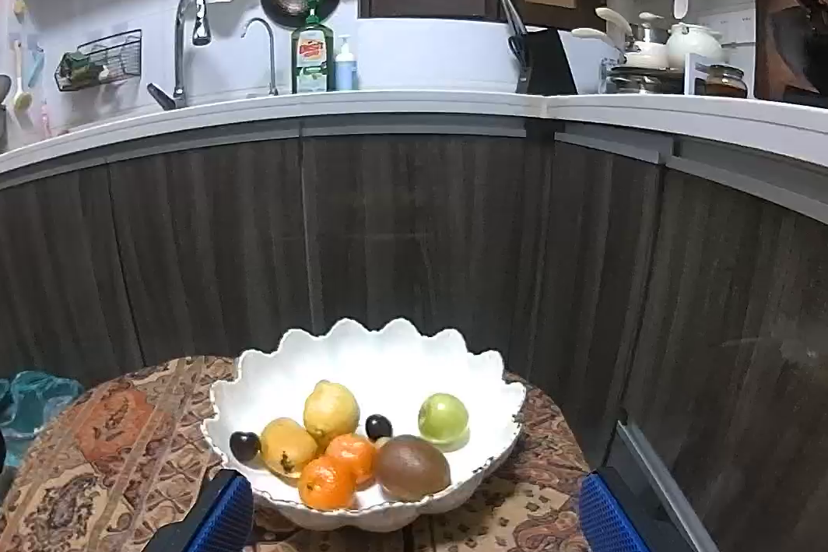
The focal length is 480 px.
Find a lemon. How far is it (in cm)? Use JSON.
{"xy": [331, 411], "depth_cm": 41.9}
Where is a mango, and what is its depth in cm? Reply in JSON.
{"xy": [288, 446], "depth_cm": 39.0}
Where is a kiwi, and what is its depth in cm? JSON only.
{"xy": [412, 468], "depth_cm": 35.8}
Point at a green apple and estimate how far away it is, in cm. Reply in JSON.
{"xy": [443, 419], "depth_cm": 42.5}
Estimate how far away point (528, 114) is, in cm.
75.1
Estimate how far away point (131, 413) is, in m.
0.482
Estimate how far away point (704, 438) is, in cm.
40.4
